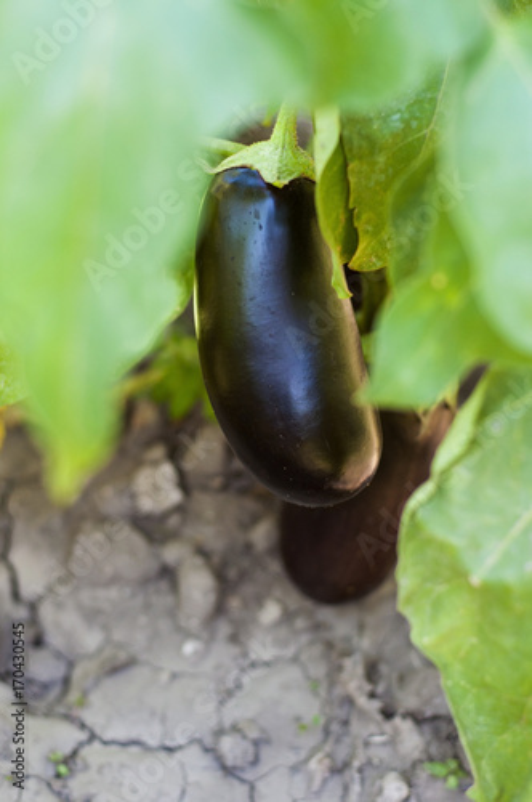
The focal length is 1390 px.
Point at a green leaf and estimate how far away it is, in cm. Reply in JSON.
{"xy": [385, 166], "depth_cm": 60.2}
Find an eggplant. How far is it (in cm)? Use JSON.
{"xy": [279, 344], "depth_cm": 65.4}
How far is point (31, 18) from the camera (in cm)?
44.3
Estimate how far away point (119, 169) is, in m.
0.42
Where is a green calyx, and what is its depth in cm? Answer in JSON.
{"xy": [276, 154], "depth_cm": 66.8}
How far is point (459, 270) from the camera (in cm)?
46.7
